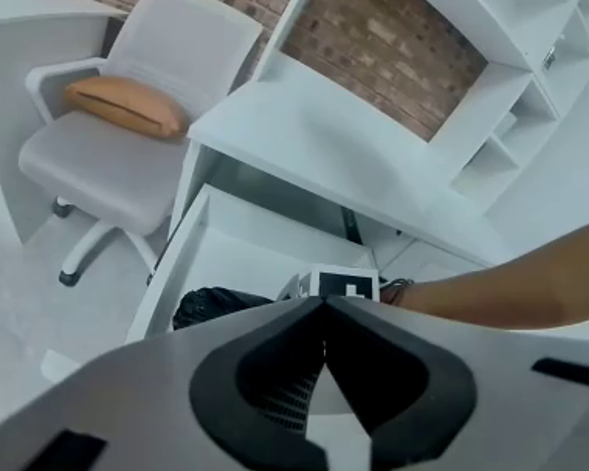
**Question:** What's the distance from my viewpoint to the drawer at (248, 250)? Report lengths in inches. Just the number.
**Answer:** 17.2

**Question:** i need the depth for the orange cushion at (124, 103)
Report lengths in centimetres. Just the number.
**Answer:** 52.5

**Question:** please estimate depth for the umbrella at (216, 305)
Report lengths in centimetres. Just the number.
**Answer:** 27.1

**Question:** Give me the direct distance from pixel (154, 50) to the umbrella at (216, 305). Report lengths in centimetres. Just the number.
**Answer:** 80.4

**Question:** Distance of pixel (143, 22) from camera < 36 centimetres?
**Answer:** No.

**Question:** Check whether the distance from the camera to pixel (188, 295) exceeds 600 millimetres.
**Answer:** No.

